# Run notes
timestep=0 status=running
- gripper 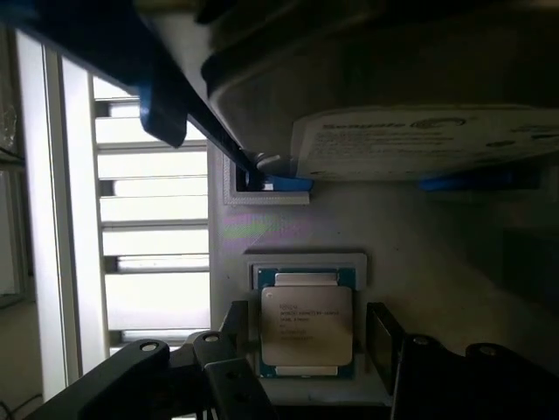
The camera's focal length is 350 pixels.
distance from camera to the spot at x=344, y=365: 16 cm
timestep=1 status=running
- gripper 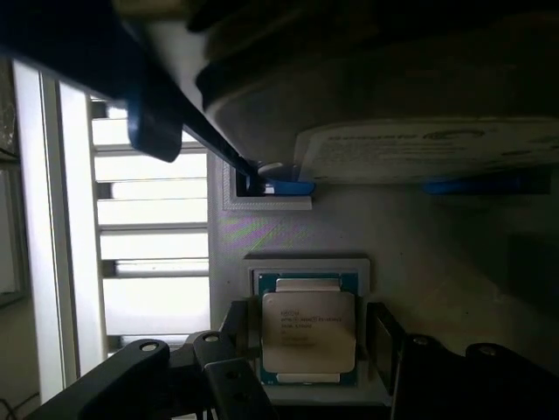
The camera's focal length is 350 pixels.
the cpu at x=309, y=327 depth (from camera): 15 cm
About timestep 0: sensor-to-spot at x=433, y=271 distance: 17 cm
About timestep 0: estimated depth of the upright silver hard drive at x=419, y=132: 6 cm
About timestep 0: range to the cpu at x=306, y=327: 16 cm
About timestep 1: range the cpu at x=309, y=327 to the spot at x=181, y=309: 7 cm
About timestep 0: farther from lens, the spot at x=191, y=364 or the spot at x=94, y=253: the spot at x=94, y=253
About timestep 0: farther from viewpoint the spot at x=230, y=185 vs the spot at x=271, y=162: the spot at x=230, y=185
